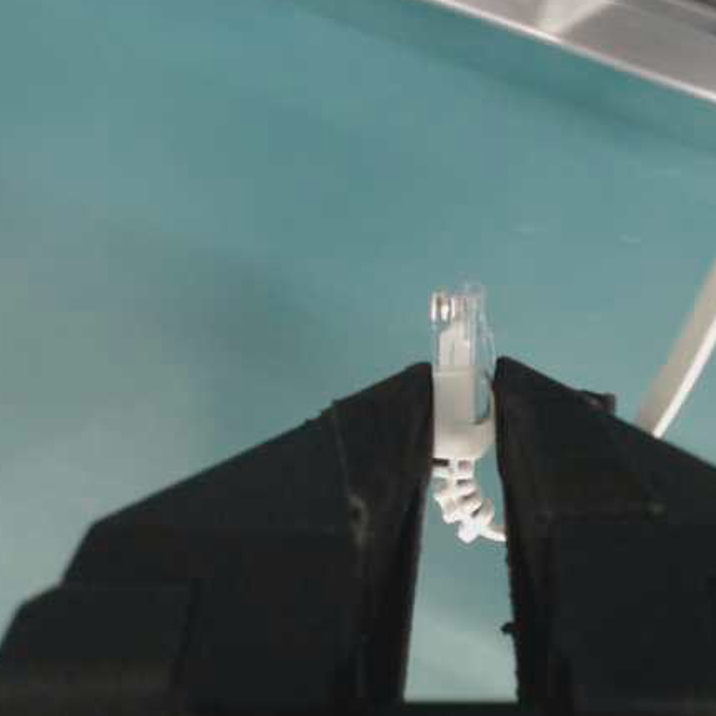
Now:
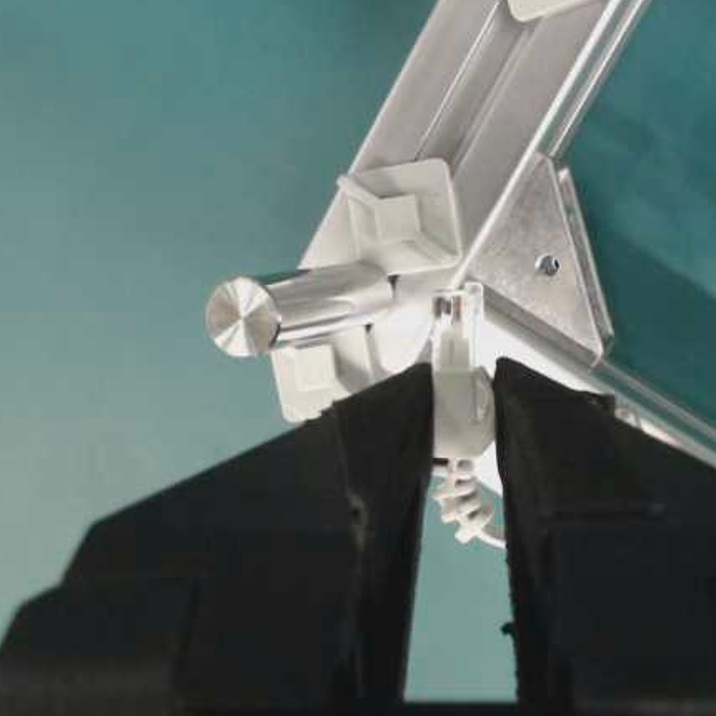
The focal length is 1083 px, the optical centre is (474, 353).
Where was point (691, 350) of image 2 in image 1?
out of view
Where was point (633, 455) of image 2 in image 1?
on the gripper
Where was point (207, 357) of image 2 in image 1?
out of view
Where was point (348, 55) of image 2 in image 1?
out of view
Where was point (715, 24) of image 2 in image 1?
out of view
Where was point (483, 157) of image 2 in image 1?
out of view
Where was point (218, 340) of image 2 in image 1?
out of view
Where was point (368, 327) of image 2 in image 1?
out of view
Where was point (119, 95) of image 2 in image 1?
out of view
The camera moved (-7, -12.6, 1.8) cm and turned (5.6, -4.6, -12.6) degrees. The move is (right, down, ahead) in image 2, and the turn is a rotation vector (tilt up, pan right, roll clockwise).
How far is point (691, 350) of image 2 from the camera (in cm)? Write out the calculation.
Same point in image 1: out of view, so can't triangulate
Depth ≈ 22.2 cm
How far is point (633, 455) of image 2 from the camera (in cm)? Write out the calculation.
Same point in image 1: it moves with the camera, so can't triangulate
Depth ≈ 10.3 cm
